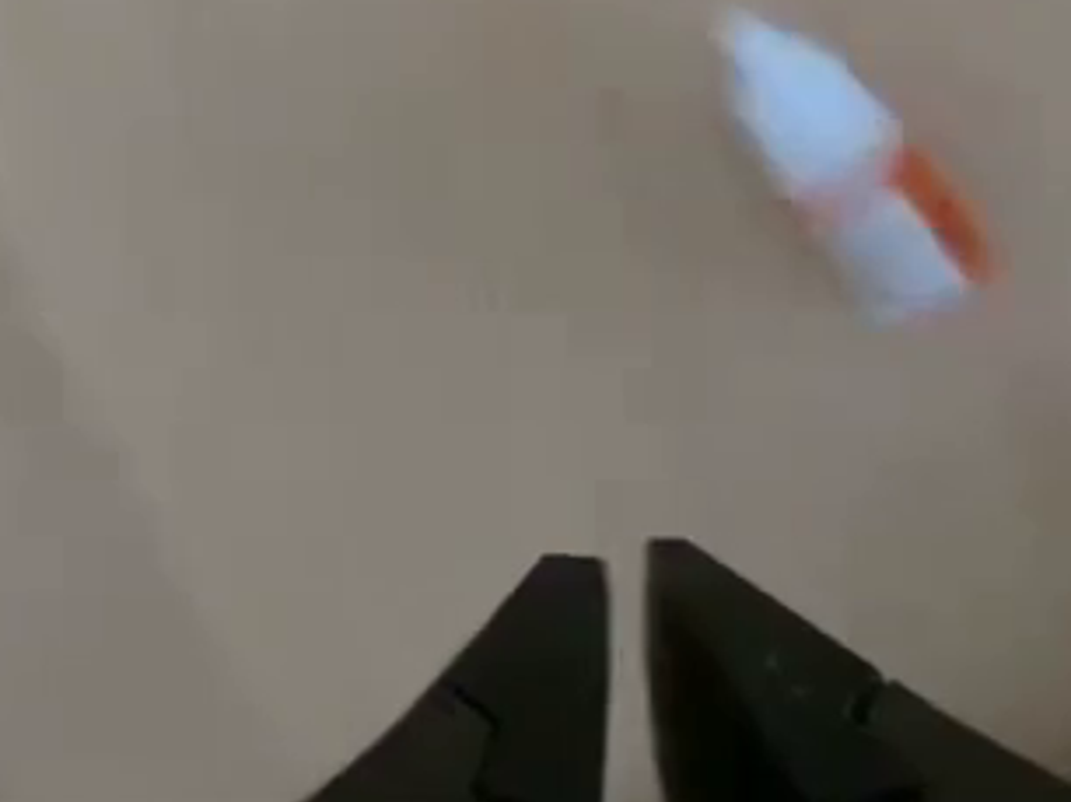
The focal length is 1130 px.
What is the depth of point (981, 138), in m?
0.168
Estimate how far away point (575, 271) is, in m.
0.176
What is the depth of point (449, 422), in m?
0.185
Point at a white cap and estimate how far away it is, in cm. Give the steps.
Pixel: (817, 120)
Endpoints: (758, 19), (848, 169)
Apparent size = sqrt((848 - 758)^2 + (169 - 19)^2) = 175 px
Physical size: about 2.6 cm
Depth = focal length * physical size / apparent size = 1130 * 2.6 / 175 = 16.8 cm
